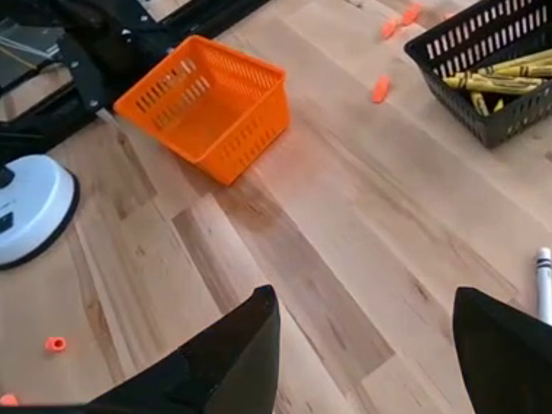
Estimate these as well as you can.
Question: What two moves in the plane perpendicular to the gripper's axis would put the TCP in line with the orange cap @ (54, 345)?
Answer: 24.3 centimetres to the left, 17.6 centimetres down

Question: How far is the orange cap @ (54, 345) beyond where the jaws currently end, along the gripper axis?
Answer: 23.6 centimetres

